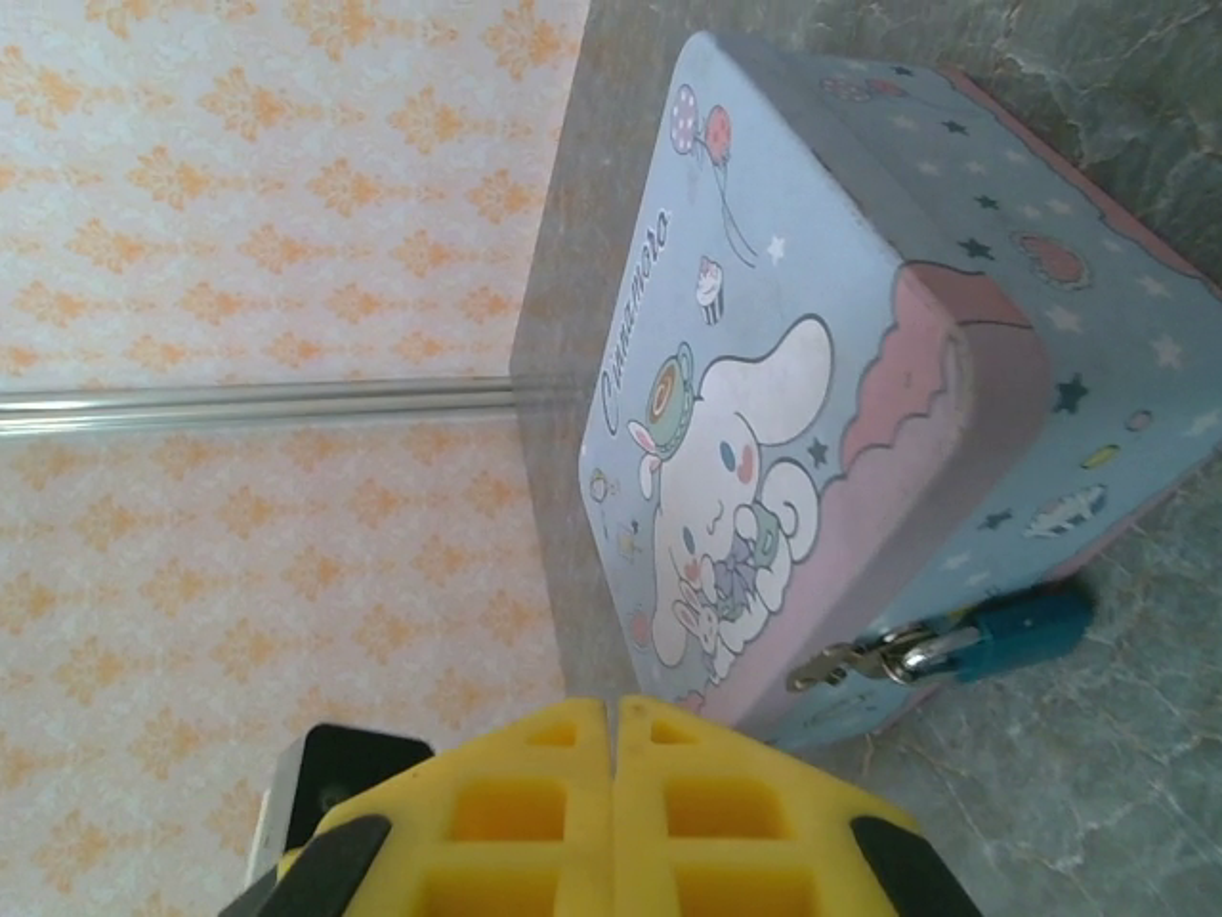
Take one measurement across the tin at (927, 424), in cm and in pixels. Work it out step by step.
Real span ≈ 15.7 cm
Edges: (605, 345), (1174, 486)
Apparent span = √((1174 − 605)² + (486 − 345)²) = 586 px
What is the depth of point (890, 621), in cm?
15.7
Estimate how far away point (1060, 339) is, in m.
0.114
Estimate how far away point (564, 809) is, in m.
0.070
